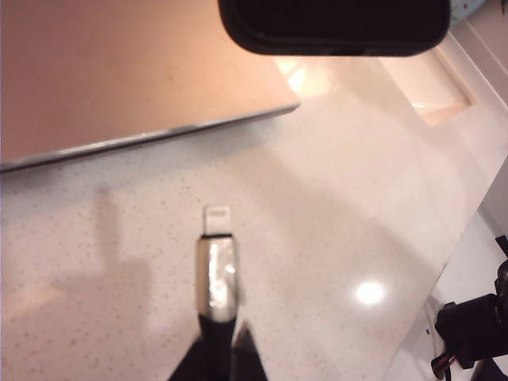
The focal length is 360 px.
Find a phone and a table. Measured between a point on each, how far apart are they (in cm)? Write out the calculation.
Phone: at (333, 24), depth: about 10.9 cm
Table: at (333, 199), depth: about 30.8 cm
Offset across the image: about 7.0 cm
Depth offset = 30.8 - 10.9 = 19.9 cm
Distance = sqrt(offset across the image^2 + depth offset^2) = sqrt(7.0^2 + 19.9^2) = 21.1 cm
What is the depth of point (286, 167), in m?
0.290
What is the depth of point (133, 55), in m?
0.216
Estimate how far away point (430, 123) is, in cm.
58.0
